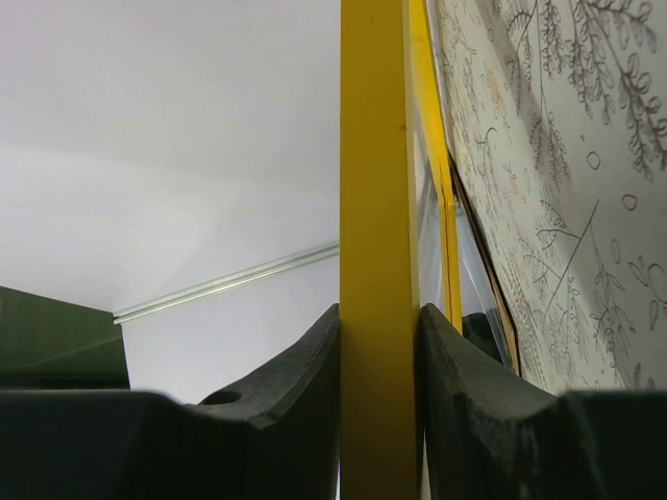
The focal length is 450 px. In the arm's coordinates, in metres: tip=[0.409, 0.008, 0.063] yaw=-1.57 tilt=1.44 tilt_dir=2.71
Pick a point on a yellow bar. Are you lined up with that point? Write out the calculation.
Yellow bar: pixel (379, 286)
Where the gripper would land, going straight down: (566, 257)
Offset right in the image ≈ -0.022 m
Offset up in the image ≈ 0.027 m (measured in the arm's xy plane; from this camera angle, the point appears below the landing spot)
Image right, in the arm's axes = (cos(yaw), sin(yaw)) = (cos(-1.57), sin(-1.57)) = (0.001, -1.000)
Image up, in the arm's axes = (-sin(yaw), cos(yaw)) = (1.000, 0.001)
Move = offset right · image right + offset up · image up = -0.022 · (0.001, -1.000) + 0.027 · (1.000, 0.001) = (0.027, 0.022) m
New position = tip + move = (0.409, 0.008) + (0.027, 0.022) = (0.436, 0.030) m
Distance to move = √(0.027² + 0.022²) = 0.035 m
Lined up (within 0.02 m)? 0.035 ≥ 0.02, so no
